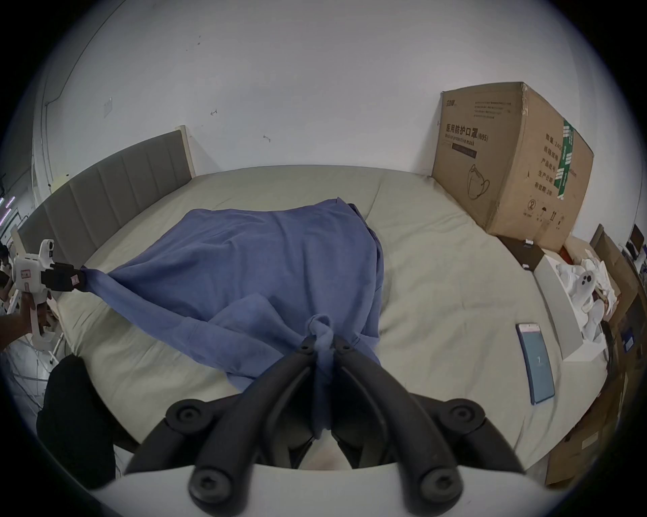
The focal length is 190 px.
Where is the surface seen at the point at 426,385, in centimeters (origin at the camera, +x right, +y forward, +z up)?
(12.3, 17.5, -15.3)

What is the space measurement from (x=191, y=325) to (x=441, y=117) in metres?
1.206

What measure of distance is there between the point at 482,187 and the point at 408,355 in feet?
1.986

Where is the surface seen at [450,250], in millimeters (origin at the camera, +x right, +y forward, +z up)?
(289, 373, 17)

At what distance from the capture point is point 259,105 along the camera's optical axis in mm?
768

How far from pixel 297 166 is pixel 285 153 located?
0.122 meters

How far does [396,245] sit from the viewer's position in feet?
1.255

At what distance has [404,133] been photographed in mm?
783

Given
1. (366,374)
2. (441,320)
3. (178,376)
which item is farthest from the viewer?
(441,320)

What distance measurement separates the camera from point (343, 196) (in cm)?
58.5

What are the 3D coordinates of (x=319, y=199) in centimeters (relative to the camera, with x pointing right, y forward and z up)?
(-1.2, 56.7, 18.1)

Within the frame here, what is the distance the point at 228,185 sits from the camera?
73.6 cm

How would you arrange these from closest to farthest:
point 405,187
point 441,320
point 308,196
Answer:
point 441,320 < point 308,196 < point 405,187

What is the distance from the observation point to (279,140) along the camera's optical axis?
893 mm

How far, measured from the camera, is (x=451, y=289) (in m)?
0.288

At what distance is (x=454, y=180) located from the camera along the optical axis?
0.648 metres

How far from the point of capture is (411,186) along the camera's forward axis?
0.696 m

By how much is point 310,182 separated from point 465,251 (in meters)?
0.577

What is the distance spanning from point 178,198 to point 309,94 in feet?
2.657

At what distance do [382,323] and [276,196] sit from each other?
0.513m

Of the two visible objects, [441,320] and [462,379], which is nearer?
[462,379]

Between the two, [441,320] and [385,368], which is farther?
[441,320]

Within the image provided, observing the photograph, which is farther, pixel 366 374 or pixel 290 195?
pixel 290 195
